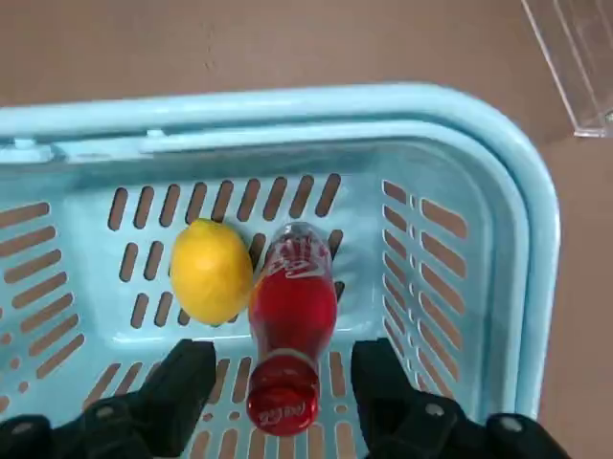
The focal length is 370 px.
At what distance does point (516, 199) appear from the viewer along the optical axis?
0.421ft

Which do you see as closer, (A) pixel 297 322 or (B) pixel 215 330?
(A) pixel 297 322

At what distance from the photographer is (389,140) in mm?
129

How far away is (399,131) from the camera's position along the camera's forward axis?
12.1 cm

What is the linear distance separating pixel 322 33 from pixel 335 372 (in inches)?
10.32

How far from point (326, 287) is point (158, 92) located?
20.1cm

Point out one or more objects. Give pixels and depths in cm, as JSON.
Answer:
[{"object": "slim red plastic drink bottle", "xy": [290, 320], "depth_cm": 18.3}, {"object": "small round yellow fruit", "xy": [211, 271], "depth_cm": 26.3}, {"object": "light blue slotted plastic basket", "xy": [498, 220], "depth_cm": 13.8}]

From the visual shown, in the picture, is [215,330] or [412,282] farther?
[215,330]

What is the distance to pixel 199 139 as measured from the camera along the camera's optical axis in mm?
122

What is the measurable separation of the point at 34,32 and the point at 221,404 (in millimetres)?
308

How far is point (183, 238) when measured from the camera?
270 millimetres

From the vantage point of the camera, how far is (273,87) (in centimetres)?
28.3

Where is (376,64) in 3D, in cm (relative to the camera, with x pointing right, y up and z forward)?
(5.1, 12.8, 27.8)

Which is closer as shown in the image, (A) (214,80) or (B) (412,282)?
(B) (412,282)

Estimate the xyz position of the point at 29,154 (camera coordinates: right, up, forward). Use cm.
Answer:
(-9.6, 2.7, 12.5)

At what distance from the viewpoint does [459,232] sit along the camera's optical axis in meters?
0.170

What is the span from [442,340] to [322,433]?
110 millimetres

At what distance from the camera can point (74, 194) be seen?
29.8 cm
